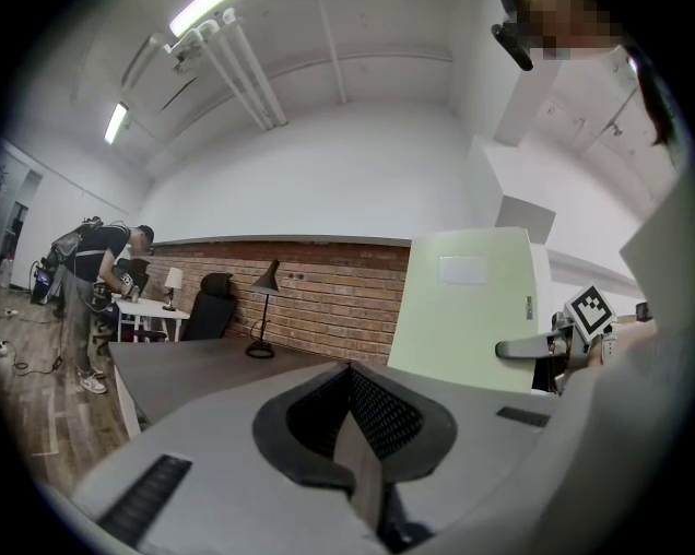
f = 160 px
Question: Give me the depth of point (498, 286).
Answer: 8.9 in.

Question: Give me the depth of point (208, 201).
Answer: 49.3 in.

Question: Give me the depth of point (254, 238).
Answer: 42.5 in.

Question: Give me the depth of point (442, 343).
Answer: 9.9 in.

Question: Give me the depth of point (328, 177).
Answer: 39.7 in.

